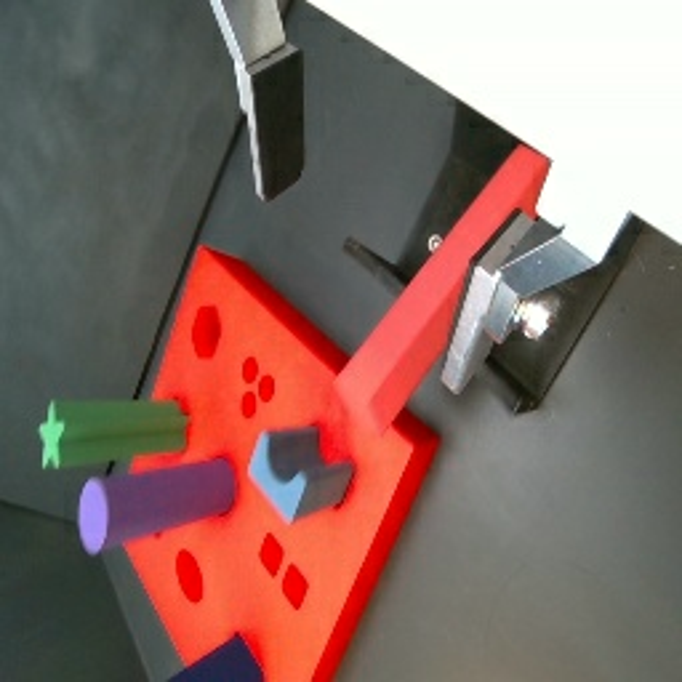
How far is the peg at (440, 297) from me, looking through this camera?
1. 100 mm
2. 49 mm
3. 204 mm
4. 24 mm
3.
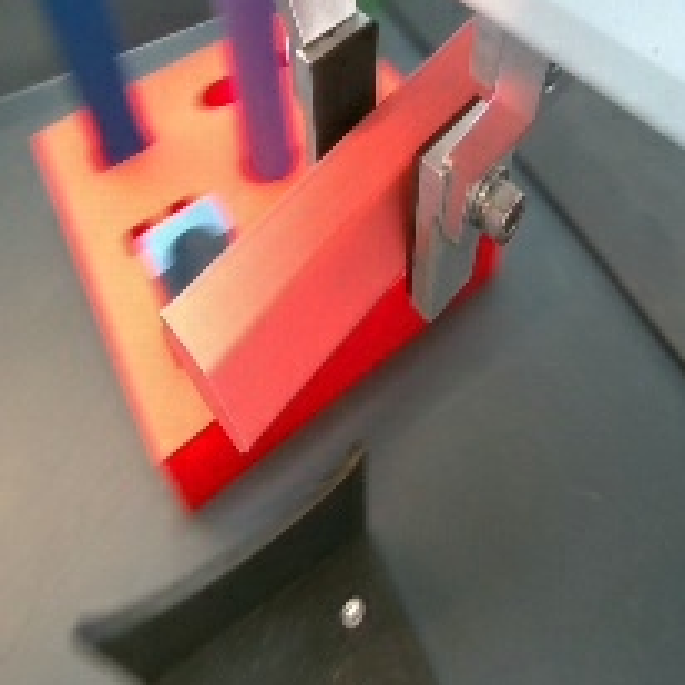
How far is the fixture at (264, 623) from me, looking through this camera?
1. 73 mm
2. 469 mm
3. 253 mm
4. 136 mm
3.
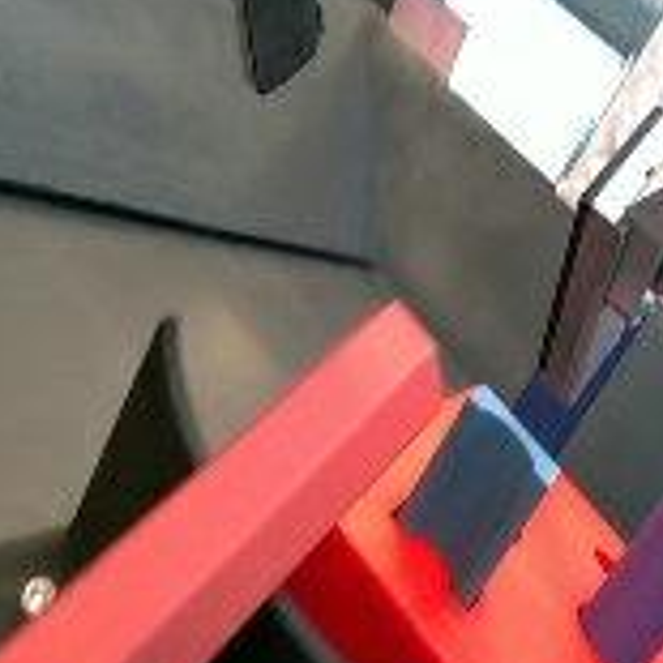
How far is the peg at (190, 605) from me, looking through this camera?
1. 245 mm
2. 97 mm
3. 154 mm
3.
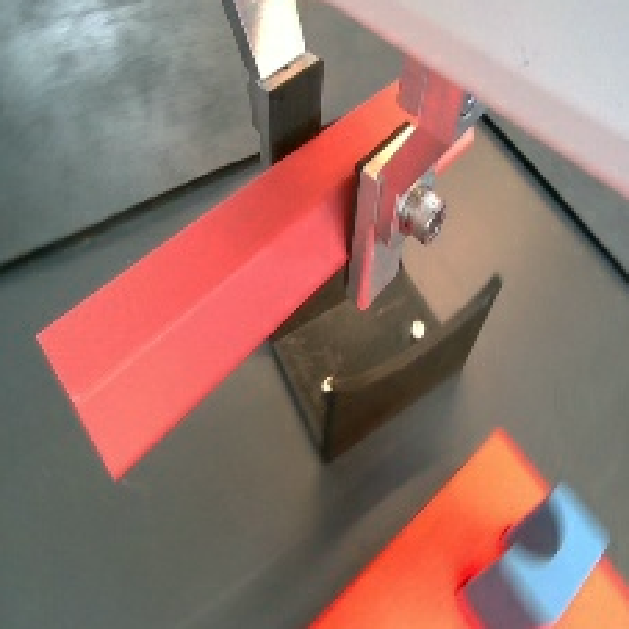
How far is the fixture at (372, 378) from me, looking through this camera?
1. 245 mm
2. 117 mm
1.
